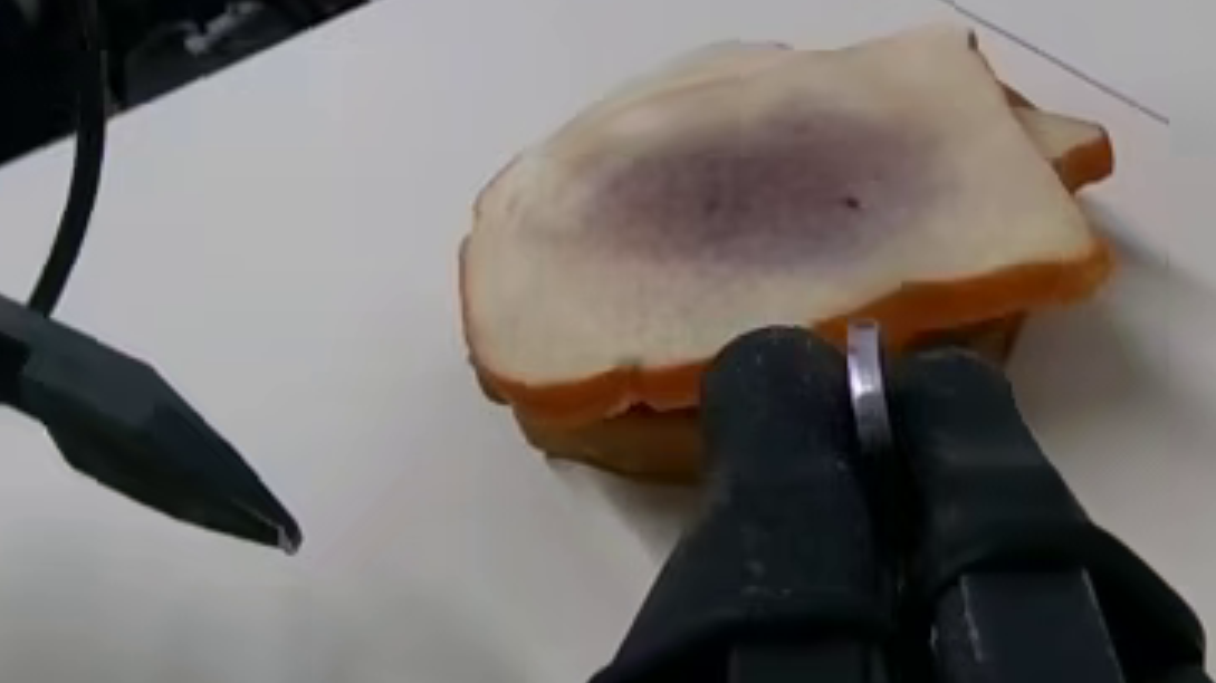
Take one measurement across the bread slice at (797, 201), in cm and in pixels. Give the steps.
True size ≈ 13.6 cm
Endpoints: (465, 293), (1030, 137)
Size in the image = √((1030 - 465)² + (293 - 137)²) = 586 px
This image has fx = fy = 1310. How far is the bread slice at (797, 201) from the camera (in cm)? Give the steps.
Distance = focal length × true size / size in the image = 1310 × 13.6 / 586 = 30.4 cm
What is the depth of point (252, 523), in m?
0.216
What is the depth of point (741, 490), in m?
0.076
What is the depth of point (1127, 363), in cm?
31.4
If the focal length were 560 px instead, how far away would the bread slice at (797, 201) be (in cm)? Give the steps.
Distance = focal length × true size / size in the image = 560 × 13.6 / 586 = 13.0 cm
